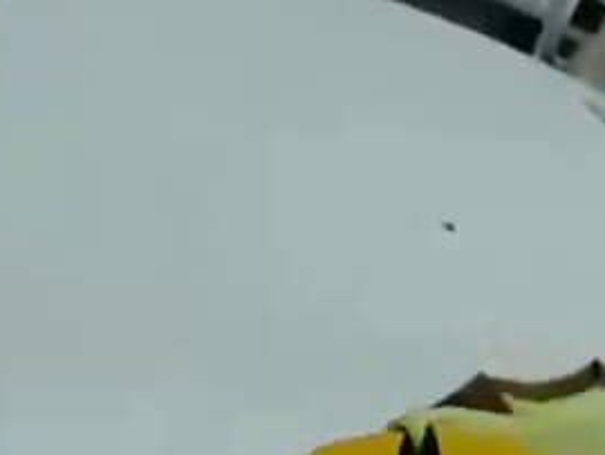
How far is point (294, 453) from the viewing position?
0.216 metres

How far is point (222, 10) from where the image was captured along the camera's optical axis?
534 mm

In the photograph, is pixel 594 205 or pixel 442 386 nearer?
pixel 442 386

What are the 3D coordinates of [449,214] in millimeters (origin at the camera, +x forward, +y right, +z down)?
(393, 125, -11)

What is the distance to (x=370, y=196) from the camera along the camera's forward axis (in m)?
0.376

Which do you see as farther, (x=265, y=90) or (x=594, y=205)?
(x=594, y=205)

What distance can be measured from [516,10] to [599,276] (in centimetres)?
253.0

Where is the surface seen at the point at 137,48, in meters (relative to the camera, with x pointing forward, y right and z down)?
(0.417, -0.165, -0.166)

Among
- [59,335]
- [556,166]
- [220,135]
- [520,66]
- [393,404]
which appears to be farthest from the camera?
[520,66]

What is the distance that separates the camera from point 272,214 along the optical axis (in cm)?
32.8

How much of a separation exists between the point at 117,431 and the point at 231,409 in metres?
0.059

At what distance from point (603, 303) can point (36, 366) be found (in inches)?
17.60

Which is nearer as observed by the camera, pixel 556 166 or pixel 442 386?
pixel 442 386

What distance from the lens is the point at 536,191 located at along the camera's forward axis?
47.7 centimetres

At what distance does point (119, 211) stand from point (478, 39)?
2.629 feet

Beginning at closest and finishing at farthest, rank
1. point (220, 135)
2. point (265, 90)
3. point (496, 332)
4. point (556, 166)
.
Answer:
point (496, 332), point (220, 135), point (265, 90), point (556, 166)

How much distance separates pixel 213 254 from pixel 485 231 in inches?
9.31

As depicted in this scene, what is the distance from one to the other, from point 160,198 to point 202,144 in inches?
2.66

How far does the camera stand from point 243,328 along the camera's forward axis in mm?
260

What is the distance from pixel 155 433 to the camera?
203mm

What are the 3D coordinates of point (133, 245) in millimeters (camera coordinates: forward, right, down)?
(272, -102, 11)

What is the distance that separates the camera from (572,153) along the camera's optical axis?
603mm

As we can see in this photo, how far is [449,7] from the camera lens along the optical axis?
2365 millimetres
